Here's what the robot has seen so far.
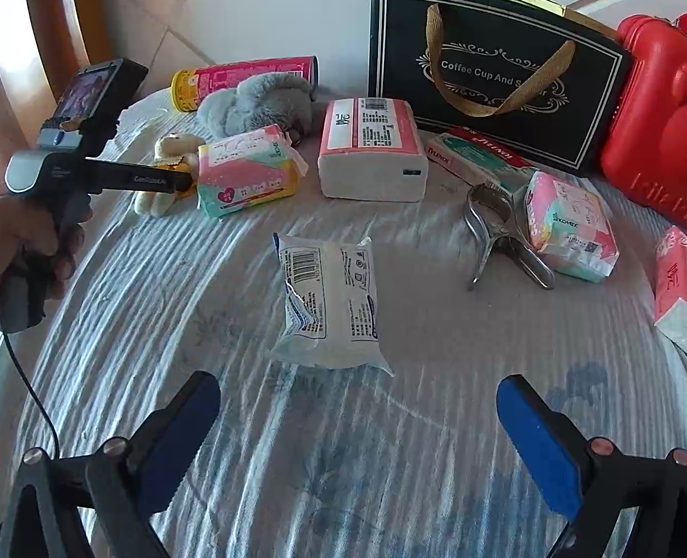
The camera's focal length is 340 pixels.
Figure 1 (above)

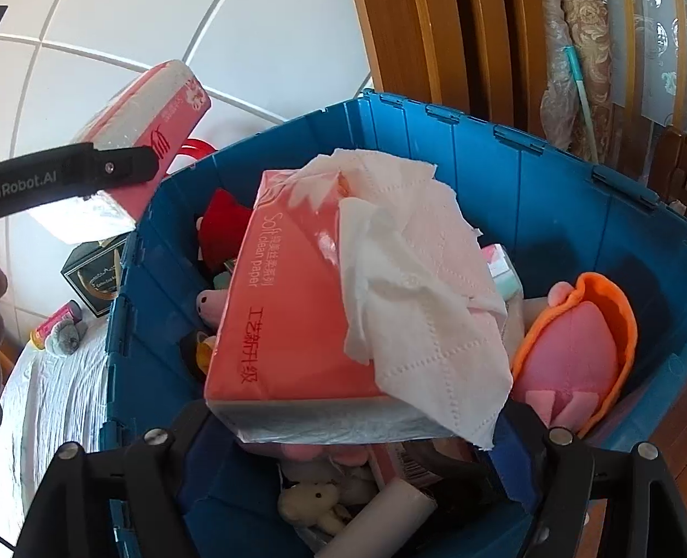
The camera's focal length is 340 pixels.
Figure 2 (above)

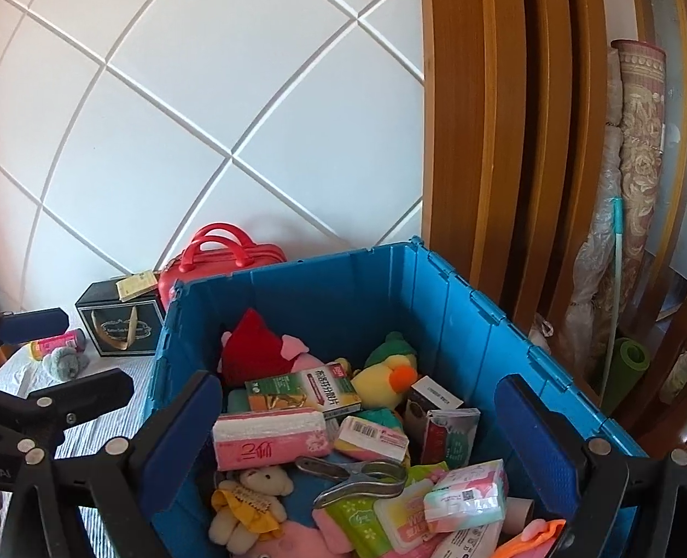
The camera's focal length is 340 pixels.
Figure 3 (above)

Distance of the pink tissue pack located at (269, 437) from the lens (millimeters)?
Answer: 296
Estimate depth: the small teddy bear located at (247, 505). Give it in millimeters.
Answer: 257
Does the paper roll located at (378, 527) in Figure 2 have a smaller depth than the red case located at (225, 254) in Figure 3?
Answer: yep
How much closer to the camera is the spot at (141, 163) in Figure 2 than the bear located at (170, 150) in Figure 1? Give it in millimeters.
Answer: 166
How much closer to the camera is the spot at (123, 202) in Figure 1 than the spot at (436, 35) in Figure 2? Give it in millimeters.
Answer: 260
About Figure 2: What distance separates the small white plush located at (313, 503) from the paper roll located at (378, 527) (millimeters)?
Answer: 67
